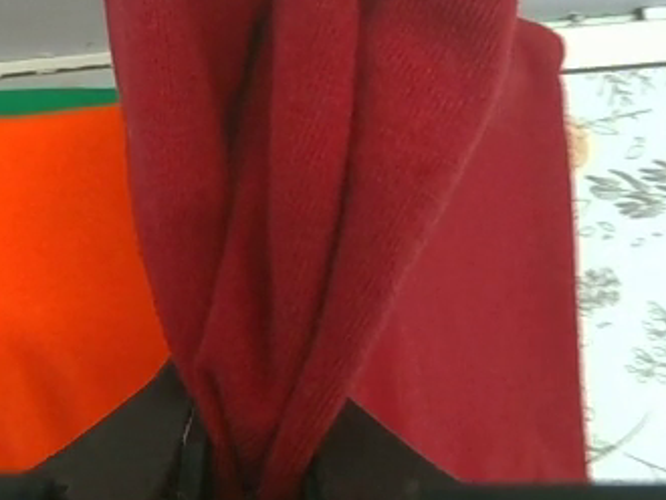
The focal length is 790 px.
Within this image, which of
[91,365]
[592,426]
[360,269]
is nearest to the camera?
[360,269]

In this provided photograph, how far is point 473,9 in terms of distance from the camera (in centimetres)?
9.2

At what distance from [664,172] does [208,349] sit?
1.022 feet

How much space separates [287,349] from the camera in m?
0.089

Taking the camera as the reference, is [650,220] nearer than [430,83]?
No

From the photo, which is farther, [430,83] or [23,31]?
[23,31]

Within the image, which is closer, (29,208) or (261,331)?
(261,331)

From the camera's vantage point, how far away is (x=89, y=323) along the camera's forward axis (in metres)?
0.283

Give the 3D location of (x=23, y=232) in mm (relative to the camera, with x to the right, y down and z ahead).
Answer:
(-118, -7, 291)

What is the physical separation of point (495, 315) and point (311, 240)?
0.193 m

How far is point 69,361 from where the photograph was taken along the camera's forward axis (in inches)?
11.04

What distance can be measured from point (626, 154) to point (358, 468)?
310 mm

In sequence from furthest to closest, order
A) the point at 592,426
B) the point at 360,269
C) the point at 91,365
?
1. the point at 592,426
2. the point at 91,365
3. the point at 360,269

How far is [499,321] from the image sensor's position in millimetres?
273

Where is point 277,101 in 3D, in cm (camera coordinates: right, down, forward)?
(-0.7, -1.7, 9.2)

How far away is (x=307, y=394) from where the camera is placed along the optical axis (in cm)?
8.8

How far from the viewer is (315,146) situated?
0.291 ft

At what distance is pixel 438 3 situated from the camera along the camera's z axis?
9.2cm

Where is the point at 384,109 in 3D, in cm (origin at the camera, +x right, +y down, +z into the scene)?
(0.6, -1.6, 9.1)

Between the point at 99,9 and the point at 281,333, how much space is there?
28.4 centimetres

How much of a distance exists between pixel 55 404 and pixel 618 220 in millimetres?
243

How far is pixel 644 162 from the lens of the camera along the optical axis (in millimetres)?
356
